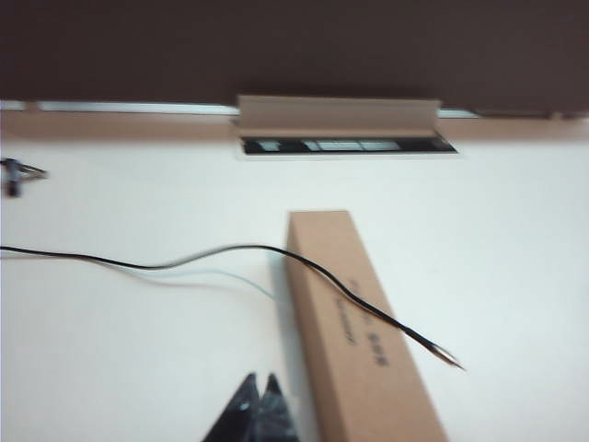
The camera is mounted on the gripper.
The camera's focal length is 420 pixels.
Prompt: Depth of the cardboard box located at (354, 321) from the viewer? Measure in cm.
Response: Roughly 33.2cm.

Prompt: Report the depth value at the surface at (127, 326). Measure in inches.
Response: Maybe 15.0in.

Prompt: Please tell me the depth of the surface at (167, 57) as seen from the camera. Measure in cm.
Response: Around 66.4cm.

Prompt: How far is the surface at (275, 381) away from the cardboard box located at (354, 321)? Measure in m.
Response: I get 0.089m.

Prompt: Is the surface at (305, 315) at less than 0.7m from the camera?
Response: yes

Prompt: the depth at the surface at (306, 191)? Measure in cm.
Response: It's roughly 59.0cm from the lens.

